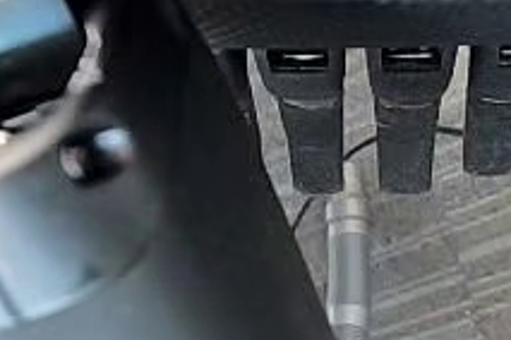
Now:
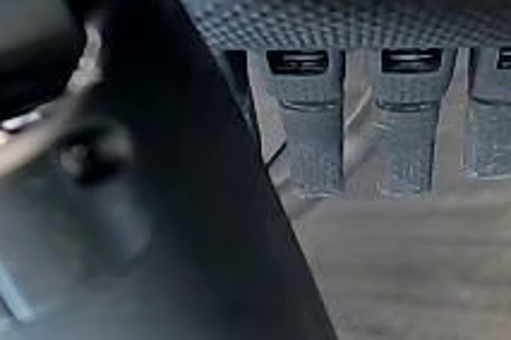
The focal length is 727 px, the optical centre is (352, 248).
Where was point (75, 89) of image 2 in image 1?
on the gripper
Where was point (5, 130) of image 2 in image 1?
on the gripper
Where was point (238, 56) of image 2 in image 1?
on the gripper
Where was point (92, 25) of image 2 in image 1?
on the gripper
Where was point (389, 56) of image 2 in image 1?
on the gripper
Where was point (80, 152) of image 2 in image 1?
on the gripper
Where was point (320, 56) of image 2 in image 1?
on the gripper
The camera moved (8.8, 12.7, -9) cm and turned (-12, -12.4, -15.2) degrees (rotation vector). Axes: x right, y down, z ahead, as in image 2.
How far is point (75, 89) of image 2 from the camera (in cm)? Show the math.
Same point in image 1: it moves with the camera, so can't triangulate
Depth by eye ~ 4.8 cm
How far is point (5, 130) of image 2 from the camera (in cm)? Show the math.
Same point in image 1: it moves with the camera, so can't triangulate
Depth by eye ~ 4.6 cm
